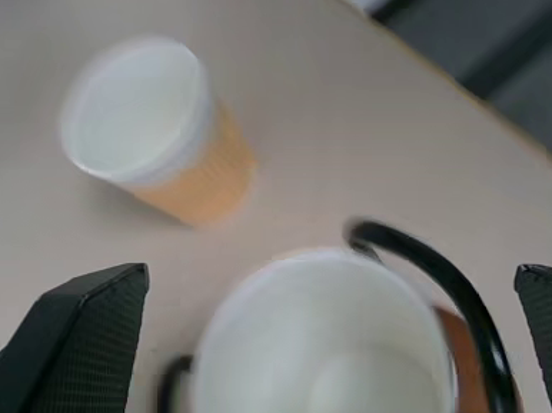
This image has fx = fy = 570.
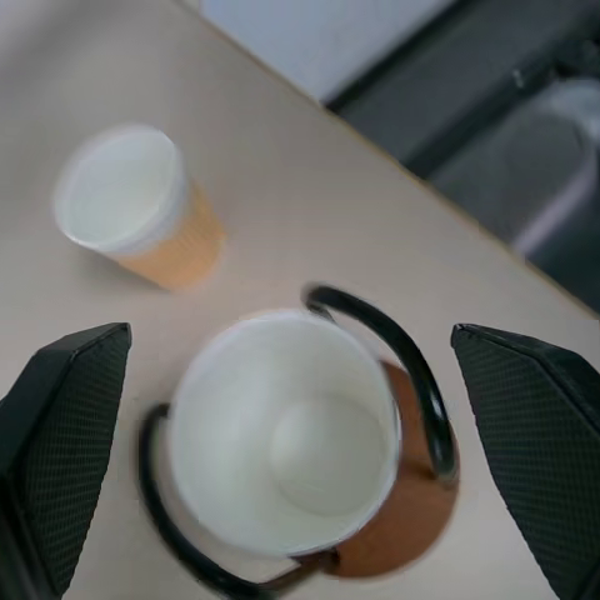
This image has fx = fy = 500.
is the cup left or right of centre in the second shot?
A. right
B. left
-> B
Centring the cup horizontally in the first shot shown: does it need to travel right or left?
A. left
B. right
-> B
